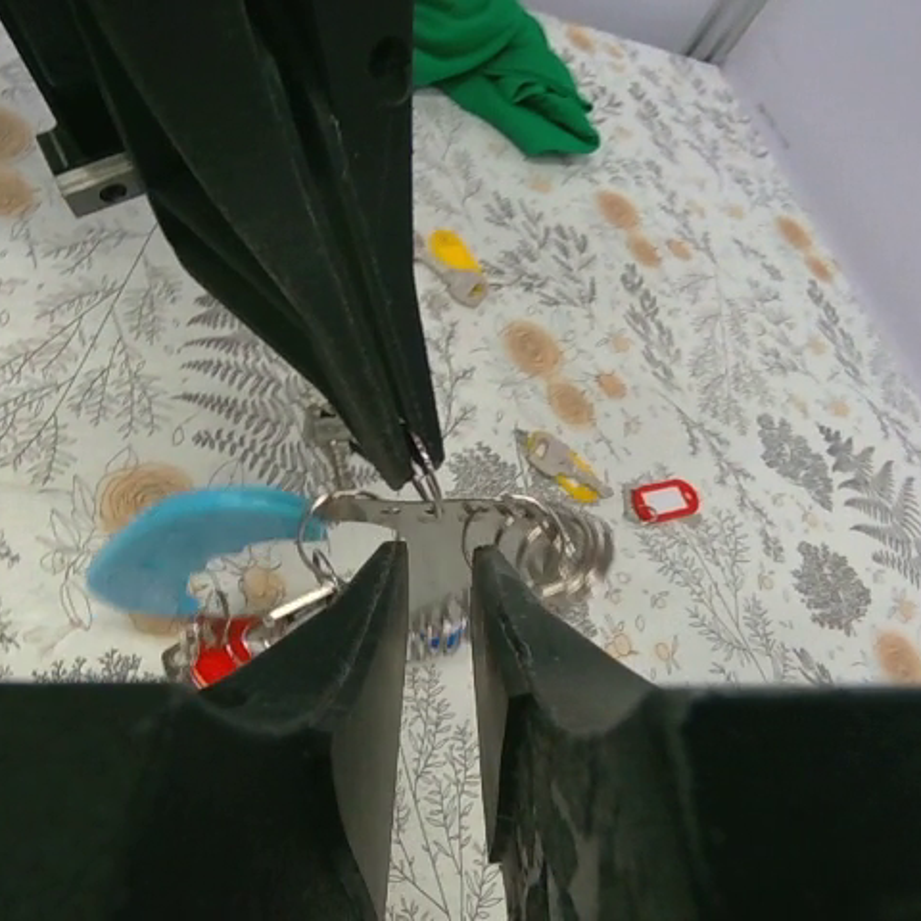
Question: In the image, which direction should the blue handle seen at (x=148, y=561) be nudged to increase its distance from the red tag seen at (x=641, y=494), left or right?
Answer: left

Question: If the gripper's lateral error is its position minus the red tag seen at (x=641, y=494)'s, with leftward positive in the camera view, is that error negative or positive?
Answer: positive

Question: Which side of the gripper, right or left, faces away from the blue handle seen at (x=148, y=561) in the camera image?
Answer: right

